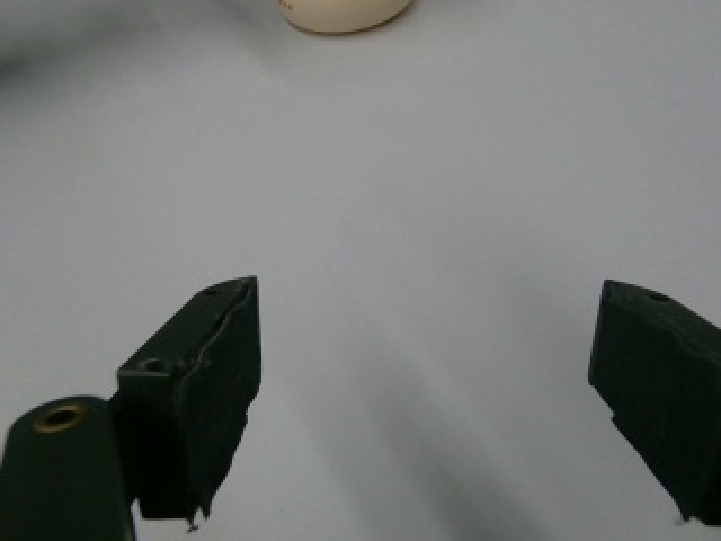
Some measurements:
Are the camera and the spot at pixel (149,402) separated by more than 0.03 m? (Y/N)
Y
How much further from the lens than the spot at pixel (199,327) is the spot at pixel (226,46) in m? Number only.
0.267
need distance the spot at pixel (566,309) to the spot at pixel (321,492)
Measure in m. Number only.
0.111
